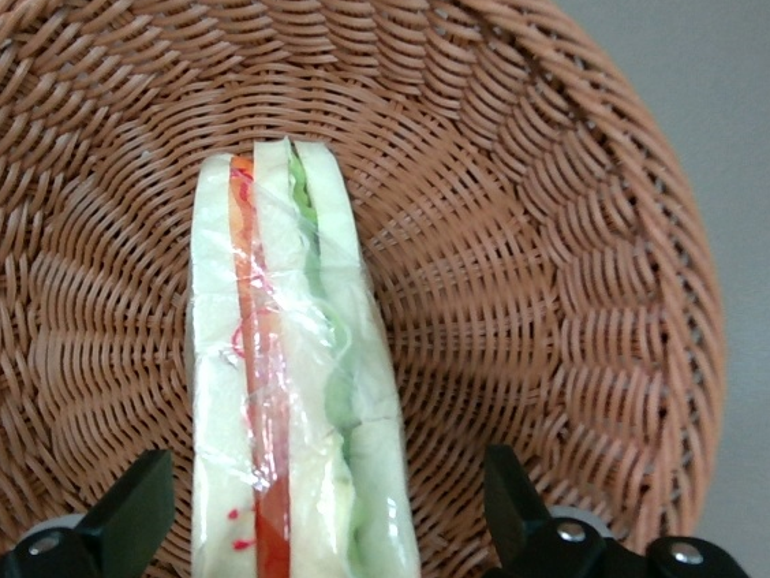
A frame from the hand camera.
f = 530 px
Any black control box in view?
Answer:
No.
